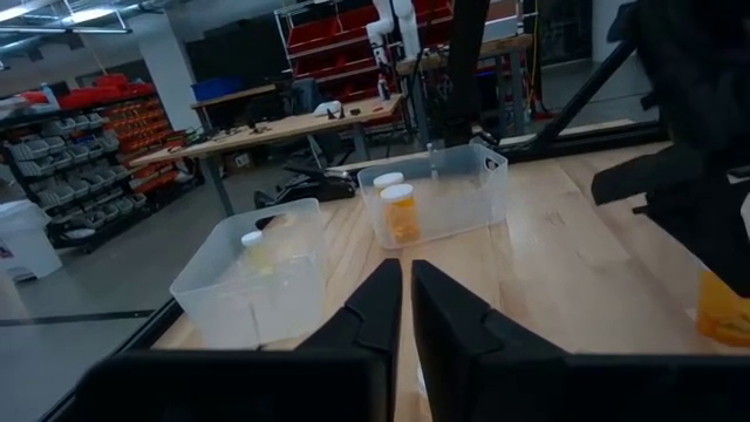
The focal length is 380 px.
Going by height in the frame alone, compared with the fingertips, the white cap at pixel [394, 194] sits higher.
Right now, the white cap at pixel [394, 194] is 401mm from the gripper tips.
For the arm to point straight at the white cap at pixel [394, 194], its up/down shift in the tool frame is 93mm down.
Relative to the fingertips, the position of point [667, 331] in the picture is lower.
